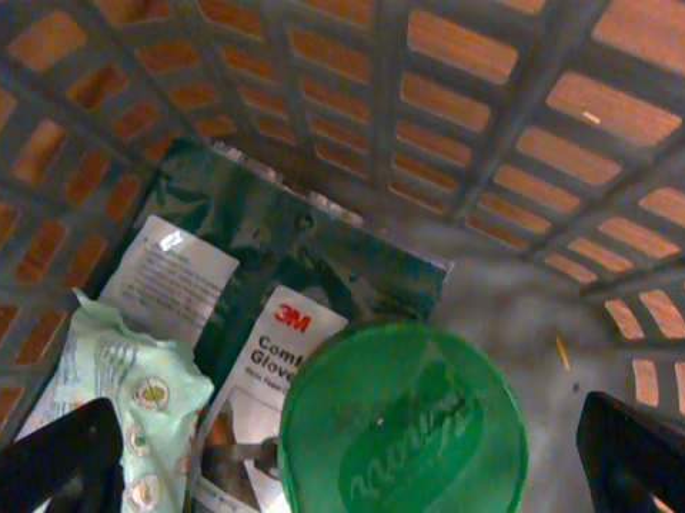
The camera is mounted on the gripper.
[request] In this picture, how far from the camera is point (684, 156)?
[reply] 9.5 centimeters
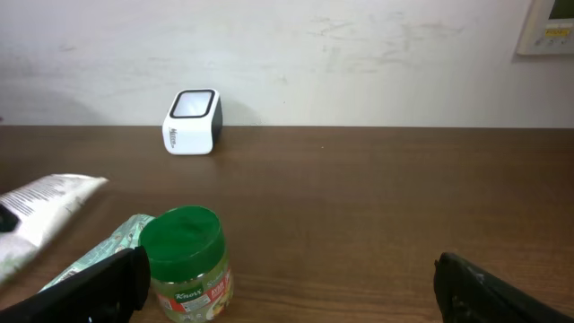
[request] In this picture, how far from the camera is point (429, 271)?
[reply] 29.1 centimeters
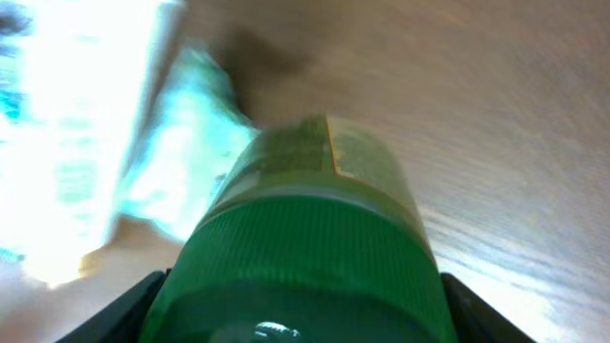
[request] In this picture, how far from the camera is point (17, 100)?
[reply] 23.8 centimeters
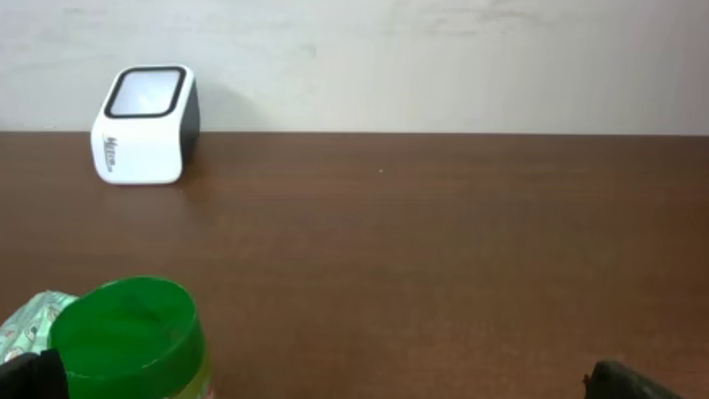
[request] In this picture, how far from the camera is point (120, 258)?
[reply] 41.1 centimeters
